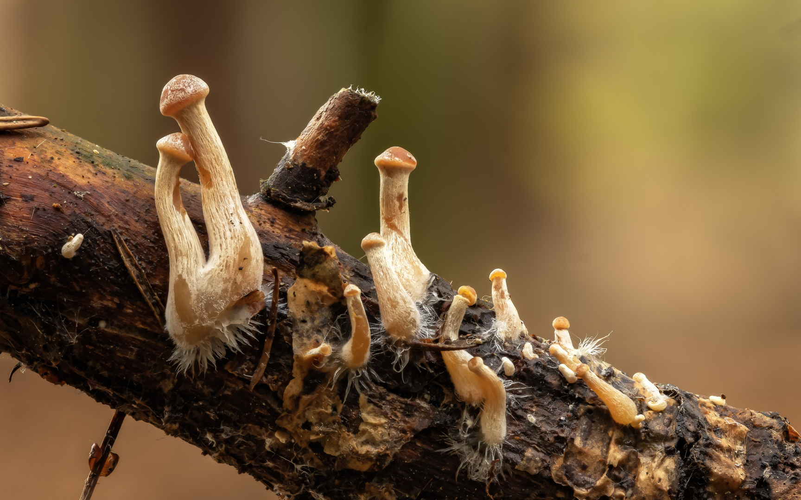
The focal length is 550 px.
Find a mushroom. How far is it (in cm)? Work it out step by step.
Position in the image: (230, 230)
Edge pixels: (187, 74), (218, 358)
Size in pixels = sqrt((218 - 187)^2 + (358 - 74)^2) = 286 px
Physical size ≈ 5.6 cm
Depth = focal length * physical size / size in pixels = 550 * 5.6 / 286 = 10.8 cm
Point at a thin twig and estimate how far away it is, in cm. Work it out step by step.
Position in the image: (269, 331)
Edge pixels: (251, 390), (277, 269)
Size in pixels = sqrt((277 - 251)^2 + (390 - 269)^2) = 124 px
Physical size ≈ 2.5 cm
Depth = focal length * physical size / size in pixels = 550 * 2.5 / 124 = 11.1 cm
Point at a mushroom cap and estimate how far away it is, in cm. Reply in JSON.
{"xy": [181, 94], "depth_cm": 10.4}
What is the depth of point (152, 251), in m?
0.11
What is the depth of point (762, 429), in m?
0.13
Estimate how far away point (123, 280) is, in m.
0.10
